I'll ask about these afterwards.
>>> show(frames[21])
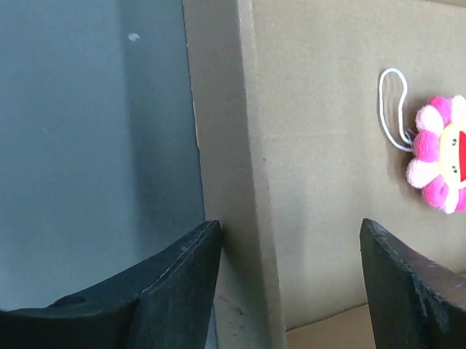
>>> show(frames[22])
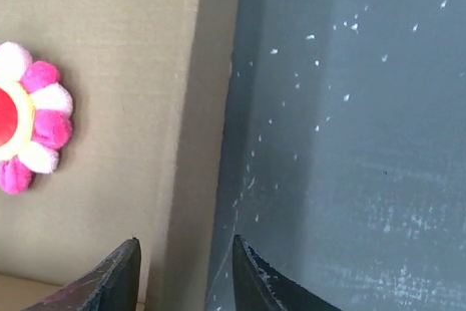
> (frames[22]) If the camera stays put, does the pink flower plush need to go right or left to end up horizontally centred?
right
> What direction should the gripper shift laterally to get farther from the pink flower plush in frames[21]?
left
